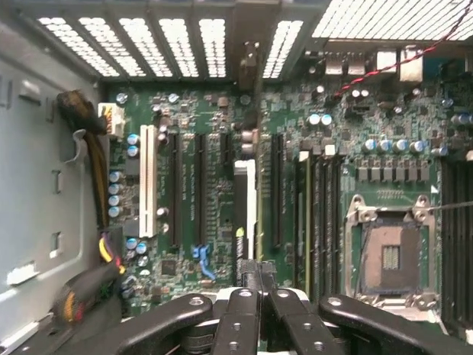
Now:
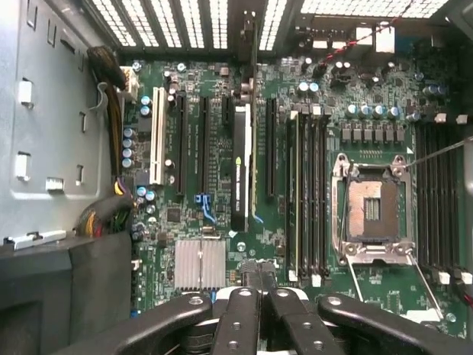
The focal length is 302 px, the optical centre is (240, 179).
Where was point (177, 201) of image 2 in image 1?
[172, 252]
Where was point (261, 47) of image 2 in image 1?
[265, 75]
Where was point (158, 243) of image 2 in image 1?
[152, 298]
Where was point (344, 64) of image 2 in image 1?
[361, 92]
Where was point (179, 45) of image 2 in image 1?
[169, 74]
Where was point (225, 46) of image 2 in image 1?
[223, 75]
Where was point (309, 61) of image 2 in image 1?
[320, 89]
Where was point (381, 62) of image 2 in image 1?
[404, 88]
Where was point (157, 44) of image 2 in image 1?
[144, 74]
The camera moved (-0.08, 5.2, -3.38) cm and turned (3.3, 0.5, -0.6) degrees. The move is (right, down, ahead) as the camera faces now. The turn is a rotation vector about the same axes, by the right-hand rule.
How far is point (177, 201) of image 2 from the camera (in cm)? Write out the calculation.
Same point in image 1: (172, 252)
Lens distortion: small
With the camera's turn undone = (172, 252) rotated by (-3.3, -0.5, 0.6) degrees = (167, 270)
Disparity in y = 270 - 201 = 69 px
Pixels from centre = 270 - 179 = 91 px
Depth = (focal length × move down - pixels from centre × move ahead) / disparity = (302 × 5.2 - 91 × (-3.38)) / 69 = (1570.4 - (-307.58)) / 69 = 1877.98 / 69 = 27.2 cm
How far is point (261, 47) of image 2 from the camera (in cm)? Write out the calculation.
Same point in image 1: (265, 75)
Lens distortion: small
With the camera's turn undone = (265, 75) rotated by (-3.3, -0.5, 0.6) degrees = (263, 94)
Disparity in y = 94 - 47 = 47 px
Pixels from centre = 94 - 179 = -85 px
Depth = (focal length × move down - pixels from centre × move ahead) / disparity = (302 × 5.2 - (-85) × (-3.38)) / 47 = (1570.4 - 287.3) / 47 = 1283.1 / 47 = 27.3 cm
